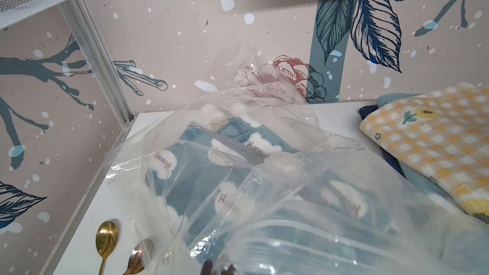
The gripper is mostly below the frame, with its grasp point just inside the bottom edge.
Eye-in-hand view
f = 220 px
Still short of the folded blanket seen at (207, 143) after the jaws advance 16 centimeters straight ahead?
Yes.

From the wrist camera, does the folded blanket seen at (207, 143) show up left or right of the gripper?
left

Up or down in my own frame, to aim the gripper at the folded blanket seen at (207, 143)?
Down.

